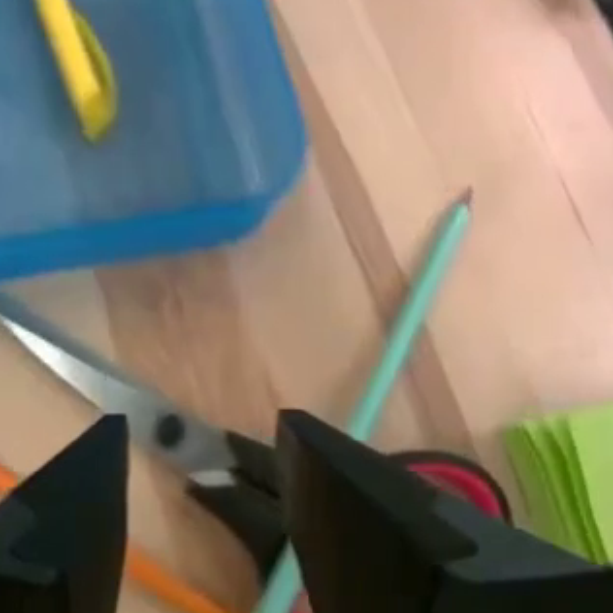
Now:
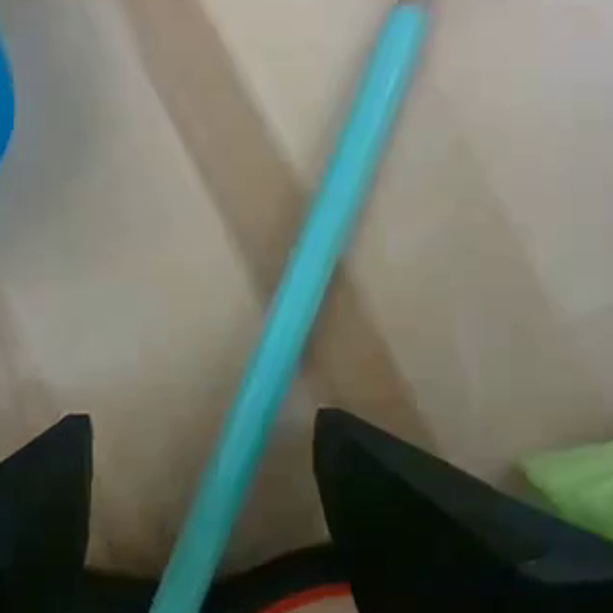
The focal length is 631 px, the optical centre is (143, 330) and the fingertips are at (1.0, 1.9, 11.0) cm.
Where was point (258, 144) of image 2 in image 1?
[385, 253]
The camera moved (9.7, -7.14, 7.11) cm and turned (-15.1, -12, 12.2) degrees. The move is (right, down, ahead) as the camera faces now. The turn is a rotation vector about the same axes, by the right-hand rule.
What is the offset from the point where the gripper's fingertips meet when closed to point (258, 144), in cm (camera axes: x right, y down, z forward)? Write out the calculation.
In image 1: (385, 253)
Lens distortion: small
Without the rotation = (385, 253) rotated by (15.1, 12, -12.2) degrees = (536, -23)
Parallax in x = 536 - 258 = 278 px
Pixels from centre = 536 - 143 = 393 px
Depth = (focal length · move right - pixels from centre · move ahead) / parallax = (631 · 9.7 - 393 · 7.11) / 278 = (6120.7 - 2794.23) / 278 = 3326.47 / 278 = 12.0 cm
Right of the camera = (x - centre x) · depth / focal length = (258 - 143) · 12.0 / 631 = 2.2 cm
Down from the camera = (y - centre y) · depth / focal length = (144 - 330) · 12.0 / 631 = -3.5 cm
Offset = (right, down, depth) - fingertips = (2.2, -3.5, 12.0) - (1.0, 1.9, 11.0) = (1.2, -5.4, 1.0) cm
Between the fingers? no
